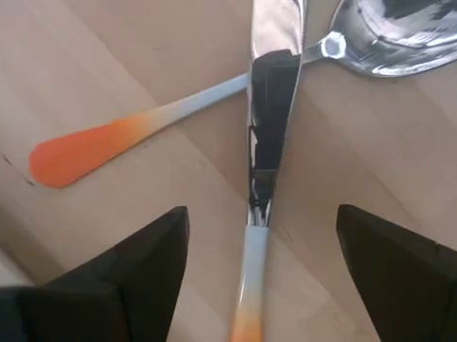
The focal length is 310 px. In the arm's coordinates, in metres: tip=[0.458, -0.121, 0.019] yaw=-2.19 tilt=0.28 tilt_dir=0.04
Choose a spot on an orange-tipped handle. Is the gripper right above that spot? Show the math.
Orange-tipped handle: pixel (251, 275)
Going straight down, the gripper lands at: (266, 209)
Offset right in the picture ≈ -0.007 m
Offset up in the picture ≈ -0.030 m
Picture right, in the arm's axes = (cos(yaw), sin(yaw)) = (cos(-2.19), sin(-2.19)) = (-0.580, -0.814)
Picture up, in the arm's axes = (-sin(yaw), cos(yaw)) = (0.814, -0.580)
Move = offset right * picture right + offset up * picture up = -0.007 * (-0.580, -0.814) + (-0.030) * (0.814, -0.580) = (-0.020, 0.023) m
Goal = tip + move = (0.458, -0.121) + (-0.020, 0.023) = (0.438, -0.098) m
Distance to move = sqrt((-0.020)^2 + 0.023^2) = 0.030 m
Lined up (within 0.02 m)? 0.030 >= 0.02, so no
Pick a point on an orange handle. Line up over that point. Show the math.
Orange handle: pixel (214, 100)
Going straight down, the gripper lands at: (266, 209)
Offset right in the picture ≈ -0.021 m
Offset up in the picture ≈ 0.044 m
Picture right, in the arm's axes = (cos(yaw), sin(yaw)) = (cos(-2.19), sin(-2.19)) = (-0.580, -0.814)
Picture up, in the arm's axes = (-sin(yaw), cos(yaw)) = (0.814, -0.580)
Move = offset right * picture right + offset up * picture up = -0.021 * (-0.580, -0.814) + 0.044 * (0.814, -0.580) = (0.048, -0.008) m
Goal = tip + move = (0.458, -0.121) + (0.048, -0.008) = (0.506, -0.129) m
Distance to move = sqrt(0.048^2 + (-0.008)^2) = 0.049 m
Lined up before the move (within 0.02 m)? 0.049 >= 0.02, so no
